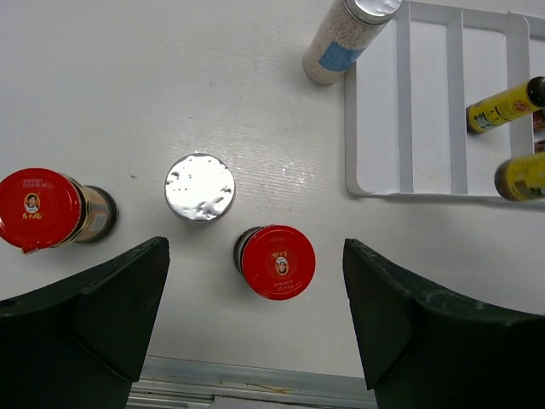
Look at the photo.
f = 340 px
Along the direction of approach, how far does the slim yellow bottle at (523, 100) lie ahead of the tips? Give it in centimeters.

26.8 cm

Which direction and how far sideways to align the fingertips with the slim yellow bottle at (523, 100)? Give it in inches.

12.2 in right

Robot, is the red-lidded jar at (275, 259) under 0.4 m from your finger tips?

yes

